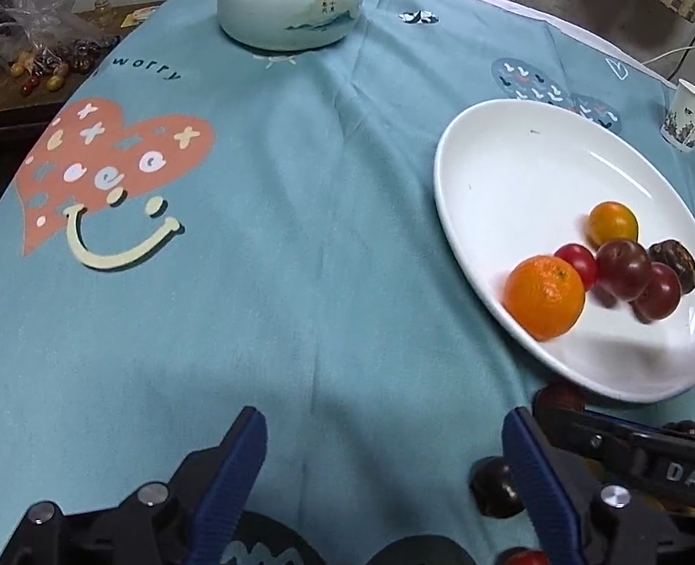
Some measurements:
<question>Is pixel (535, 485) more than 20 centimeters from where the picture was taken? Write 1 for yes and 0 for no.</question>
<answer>0</answer>
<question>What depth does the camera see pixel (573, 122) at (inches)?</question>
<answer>approx. 12.1 inches</answer>
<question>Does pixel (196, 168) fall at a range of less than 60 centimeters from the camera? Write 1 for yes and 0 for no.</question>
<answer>1</answer>
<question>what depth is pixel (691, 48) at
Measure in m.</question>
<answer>approx. 0.744 meters</answer>
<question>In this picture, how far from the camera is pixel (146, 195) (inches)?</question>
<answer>approx. 9.1 inches</answer>
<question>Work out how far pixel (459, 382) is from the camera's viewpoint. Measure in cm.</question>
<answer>approx. 20.7 centimeters</answer>
